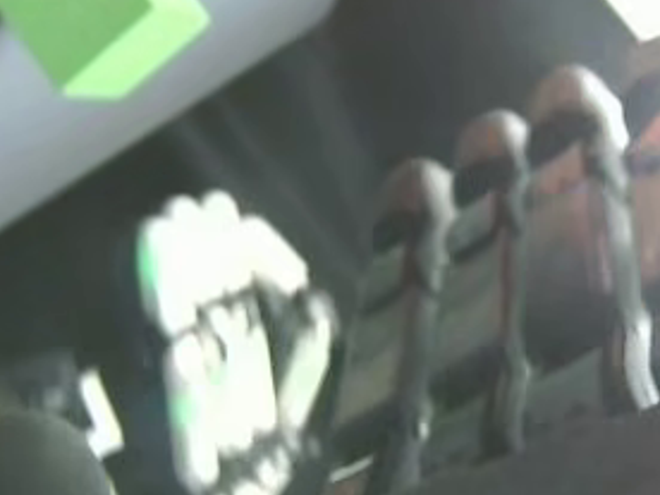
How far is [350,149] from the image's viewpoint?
2.857ft

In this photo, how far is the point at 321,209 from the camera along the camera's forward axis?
33.86 inches

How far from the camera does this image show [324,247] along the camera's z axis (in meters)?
0.856

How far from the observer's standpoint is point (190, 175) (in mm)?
846

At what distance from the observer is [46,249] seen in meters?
0.816

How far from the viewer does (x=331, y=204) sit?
0.866 meters

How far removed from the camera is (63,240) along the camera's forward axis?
82.0 centimetres
